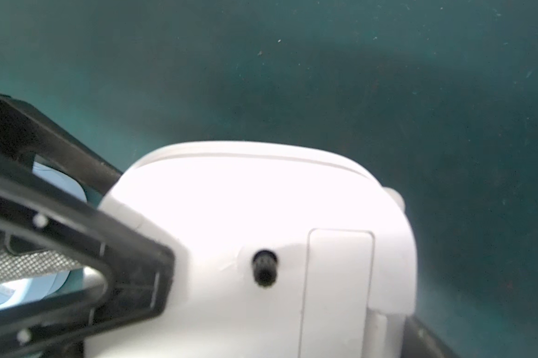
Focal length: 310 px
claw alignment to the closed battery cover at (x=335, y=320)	Right by 24 millimetres, up by 21 millimetres
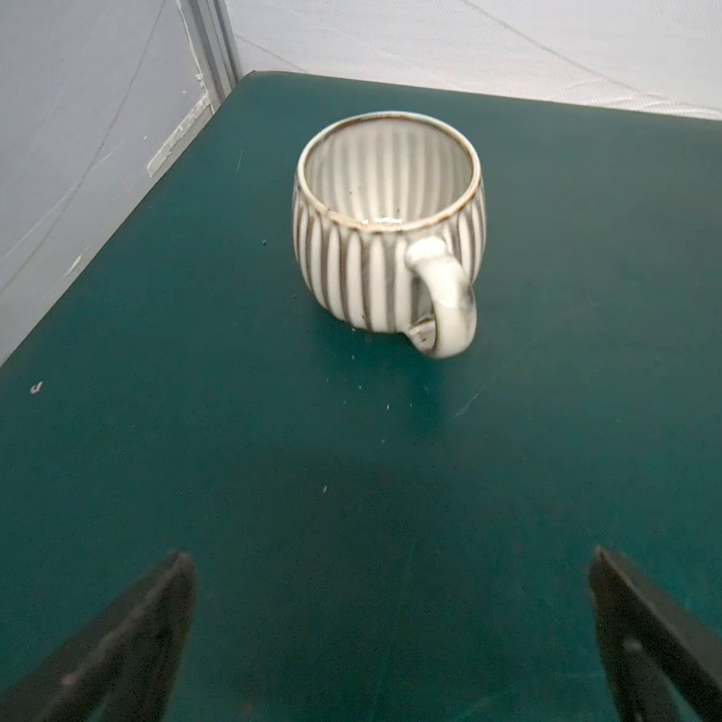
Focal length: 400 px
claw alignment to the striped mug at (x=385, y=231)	Left by 3 millimetres, up by 54 millimetres
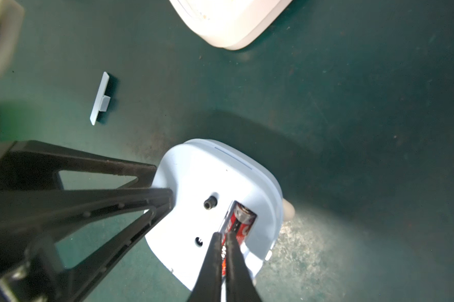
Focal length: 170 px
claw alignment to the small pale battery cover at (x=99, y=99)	Left by 137 millimetres, up by 45 millimetres
